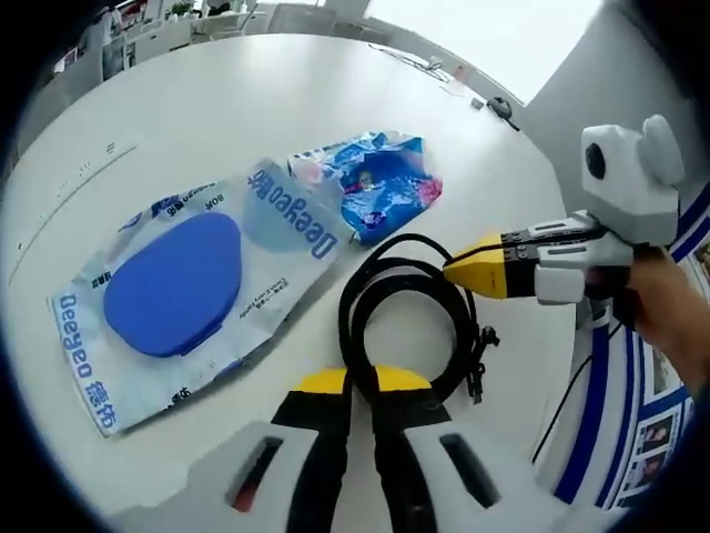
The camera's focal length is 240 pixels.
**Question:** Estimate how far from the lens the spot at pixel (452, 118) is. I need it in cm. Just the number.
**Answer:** 43.8

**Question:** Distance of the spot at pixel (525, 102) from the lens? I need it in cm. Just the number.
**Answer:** 112.7

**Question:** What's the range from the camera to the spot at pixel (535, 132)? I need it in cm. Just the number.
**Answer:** 120.4

